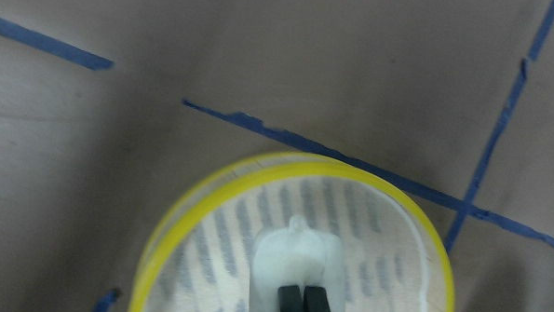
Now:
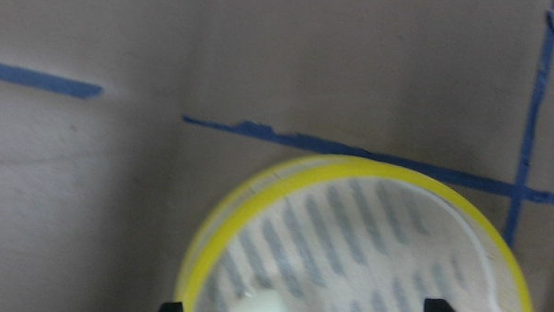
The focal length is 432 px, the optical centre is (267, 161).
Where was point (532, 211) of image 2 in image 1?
[472, 226]
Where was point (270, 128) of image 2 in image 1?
[260, 121]
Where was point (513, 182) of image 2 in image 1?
[462, 198]
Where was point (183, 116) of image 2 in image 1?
[183, 100]
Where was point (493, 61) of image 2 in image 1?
[465, 92]
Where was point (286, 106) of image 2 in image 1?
[277, 103]
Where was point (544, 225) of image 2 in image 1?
[480, 241]
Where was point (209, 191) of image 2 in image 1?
[195, 170]
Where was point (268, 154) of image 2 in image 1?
[254, 144]
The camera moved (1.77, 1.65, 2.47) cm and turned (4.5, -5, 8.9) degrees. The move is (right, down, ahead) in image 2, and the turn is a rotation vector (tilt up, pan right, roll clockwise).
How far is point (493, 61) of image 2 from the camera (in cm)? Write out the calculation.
Same point in image 1: (465, 92)
Lens distortion: small
Corrected for the turn = (465, 92) rotated by (-4.5, 5, -8.9) degrees = (499, 90)
Shift in y = 90 - 61 = 29 px
Pixels from centre = 90 - 161 = -71 px
Depth = (focal length * move down - pixels from centre * move ahead) / shift = (432 * 1.65 - (-71) * 2.47) / 29 = (712.8 - (-175.37)) / 29 = 888.17 / 29 = 30.6 cm
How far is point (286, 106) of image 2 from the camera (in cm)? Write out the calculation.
Same point in image 1: (277, 103)
Lens distortion: small
Corrected for the turn = (277, 103) rotated by (-4.5, 5, -8.9) degrees = (308, 133)
Shift in y = 133 - 106 = 27 px
Pixels from centre = 133 - 161 = -28 px
Depth = (focal length * move down - pixels from centre * move ahead) / shift = (432 * 1.65 - (-28) * 2.47) / 27 = (712.8 - (-69.16)) / 27 = 781.96 / 27 = 29.0 cm
